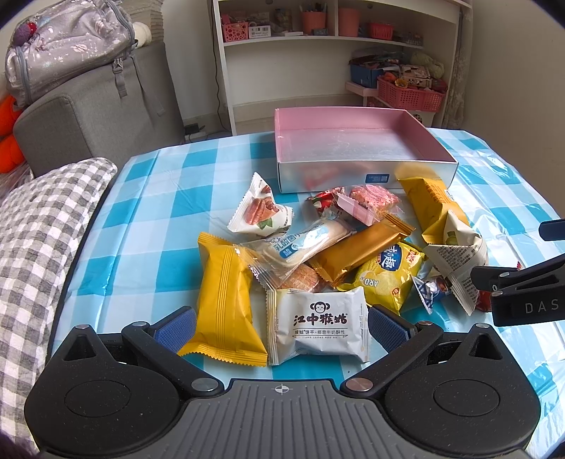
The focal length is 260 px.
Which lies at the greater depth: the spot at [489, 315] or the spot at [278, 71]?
the spot at [278, 71]
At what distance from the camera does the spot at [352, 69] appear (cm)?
110.1 centimetres
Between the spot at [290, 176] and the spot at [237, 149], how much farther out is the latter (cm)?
10.6 centimetres
